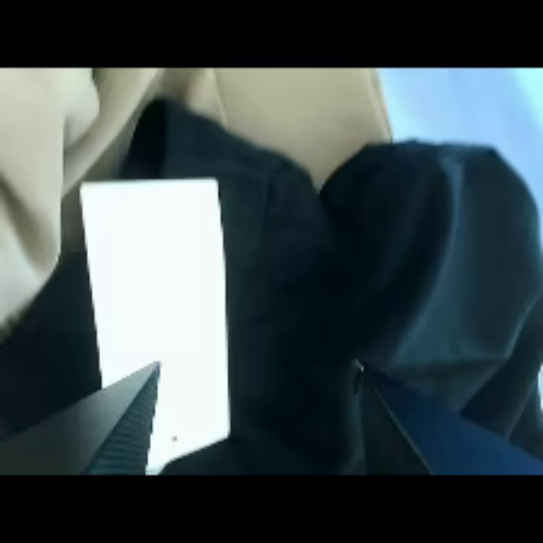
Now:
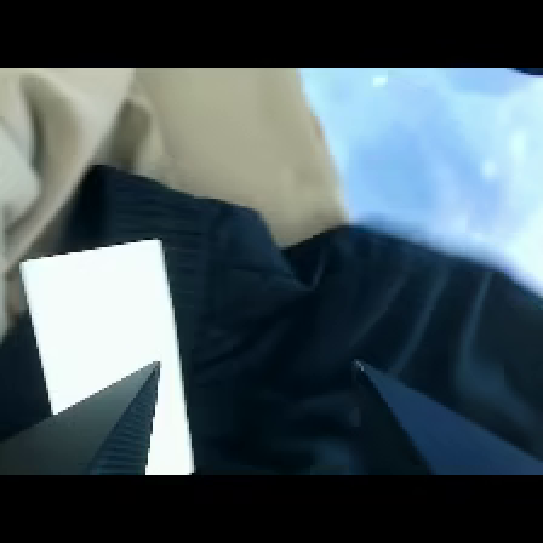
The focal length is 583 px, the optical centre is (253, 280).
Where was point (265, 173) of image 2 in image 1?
[319, 127]
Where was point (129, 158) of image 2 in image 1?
[183, 100]
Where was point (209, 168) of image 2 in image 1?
[262, 118]
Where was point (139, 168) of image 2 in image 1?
[192, 111]
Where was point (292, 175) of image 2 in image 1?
[346, 131]
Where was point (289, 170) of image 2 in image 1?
[344, 126]
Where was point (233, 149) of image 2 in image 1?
[288, 99]
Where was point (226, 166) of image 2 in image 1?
[280, 116]
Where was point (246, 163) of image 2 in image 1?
[300, 115]
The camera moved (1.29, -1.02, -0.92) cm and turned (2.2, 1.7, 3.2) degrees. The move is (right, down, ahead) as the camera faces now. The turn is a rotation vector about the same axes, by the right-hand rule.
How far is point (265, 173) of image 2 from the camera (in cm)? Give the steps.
In image 1: (319, 127)
Lens distortion: small
Corrected for the turn = (319, 127) rotated by (-2.2, -1.7, -3.2) degrees = (293, 148)
Shift in x = 293 - 265 = 28 px
Pixels from centre = 293 - 253 = 40 px
Depth = (focal length * move right - pixels from centre * move ahead) / shift = (583 * 1.29 - 40 * (-0.92)) / 28 = (752.07 - (-36.8)) / 28 = 788.87 / 28 = 28.2 cm
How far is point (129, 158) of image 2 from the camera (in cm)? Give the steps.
In image 1: (183, 100)
Lens distortion: small
Corrected for the turn = (183, 100) rotated by (-2.2, -1.7, -3.2) degrees = (157, 128)
Shift in y = 128 - 158 = -30 px
Pixels from centre = 128 - 280 = -152 px
Depth = (focal length * move down - pixels from centre * move ahead) / shift = (583 * (-1.02) - (-152) * (-0.92)) / (-30) = (-594.66 - 139.84) / (-30) = -734.5 / (-30) = 24.5 cm
